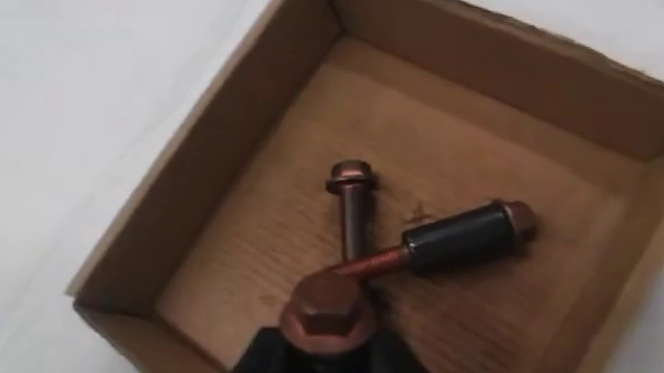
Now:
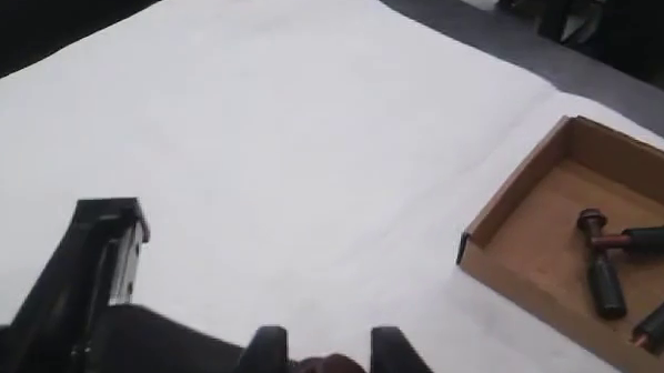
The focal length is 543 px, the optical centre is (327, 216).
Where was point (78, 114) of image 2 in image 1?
out of view
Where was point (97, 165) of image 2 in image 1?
out of view
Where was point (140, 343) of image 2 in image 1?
moved
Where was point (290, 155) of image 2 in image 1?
out of view
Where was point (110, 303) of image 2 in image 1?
moved
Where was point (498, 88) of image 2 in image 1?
out of view
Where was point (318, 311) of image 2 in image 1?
out of view
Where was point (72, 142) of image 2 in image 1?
out of view
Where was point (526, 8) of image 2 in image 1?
out of view
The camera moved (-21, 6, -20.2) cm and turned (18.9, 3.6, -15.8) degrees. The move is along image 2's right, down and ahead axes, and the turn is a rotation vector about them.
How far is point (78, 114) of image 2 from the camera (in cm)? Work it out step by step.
Same point in image 1: out of view, so can't triangulate
Estimated depth ~ 51.4 cm
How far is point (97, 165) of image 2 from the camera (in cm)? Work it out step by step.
Same point in image 1: out of view, so can't triangulate
Estimated depth ~ 47.3 cm
